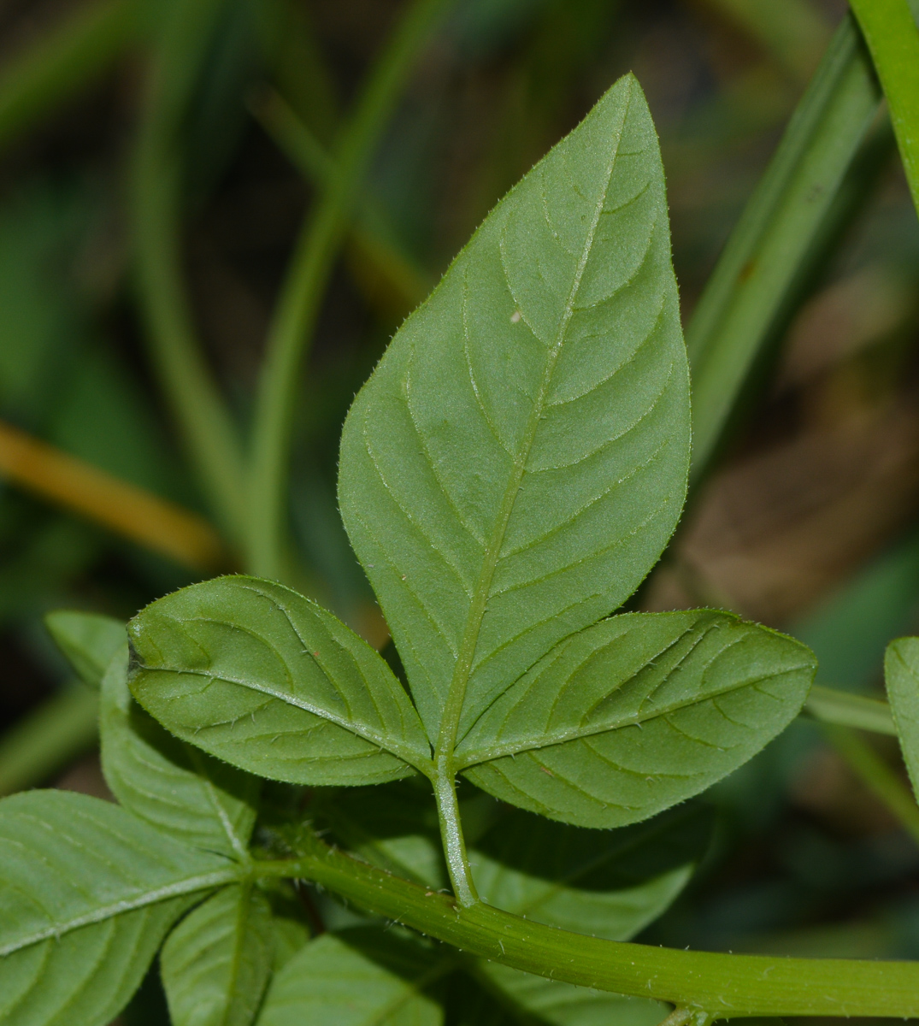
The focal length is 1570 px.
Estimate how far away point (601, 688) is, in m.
0.069
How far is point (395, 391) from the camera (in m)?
0.069
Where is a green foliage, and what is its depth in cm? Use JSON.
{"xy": [272, 686], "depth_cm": 6.8}
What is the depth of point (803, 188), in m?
0.086
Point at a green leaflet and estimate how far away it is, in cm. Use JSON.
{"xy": [528, 424], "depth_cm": 6.8}
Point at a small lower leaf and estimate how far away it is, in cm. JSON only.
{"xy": [638, 714], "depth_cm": 6.9}
